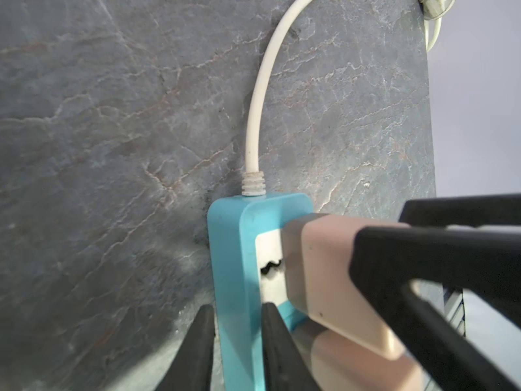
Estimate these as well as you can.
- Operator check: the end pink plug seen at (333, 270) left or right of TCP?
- right
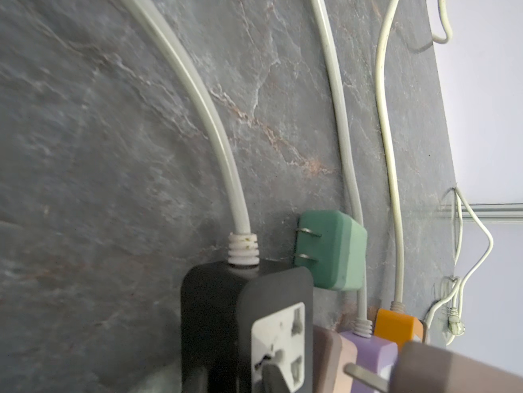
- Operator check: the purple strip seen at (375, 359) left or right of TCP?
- right
